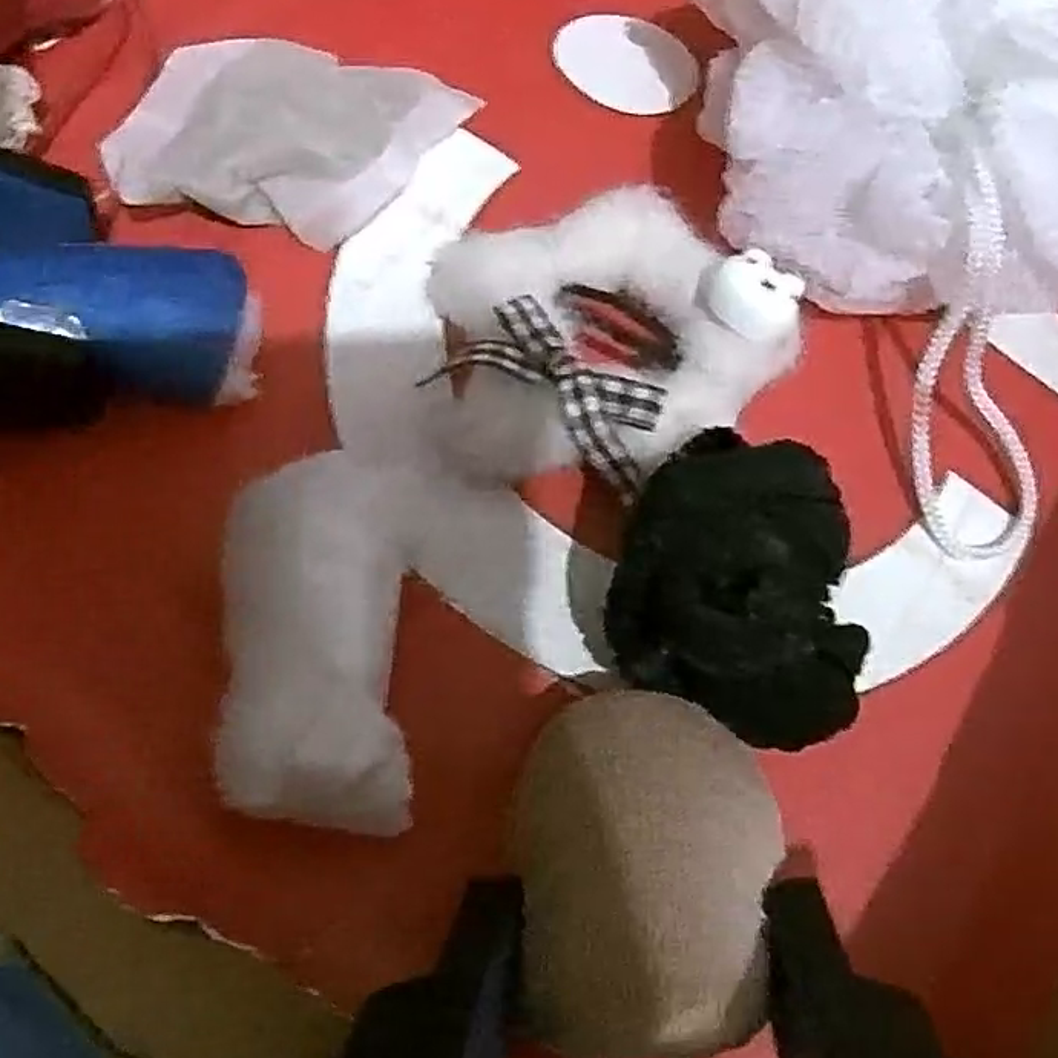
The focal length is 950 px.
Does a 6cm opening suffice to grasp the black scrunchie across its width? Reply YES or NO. YES.
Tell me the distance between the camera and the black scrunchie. 11.8cm.
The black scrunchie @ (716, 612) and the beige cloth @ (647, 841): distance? 3.0cm.
